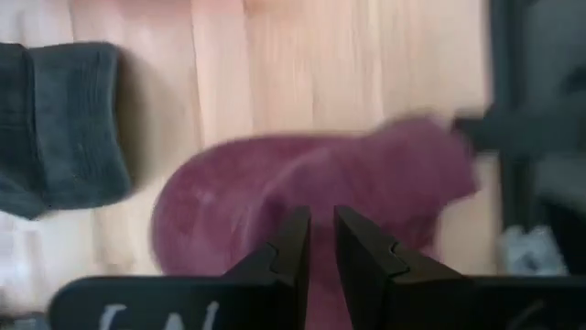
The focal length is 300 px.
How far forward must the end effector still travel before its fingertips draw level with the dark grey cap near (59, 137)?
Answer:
13.5 centimetres ahead.
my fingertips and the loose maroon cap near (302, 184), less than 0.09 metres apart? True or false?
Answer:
true
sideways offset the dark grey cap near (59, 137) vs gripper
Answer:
About 20.2 centimetres to the left, I think.
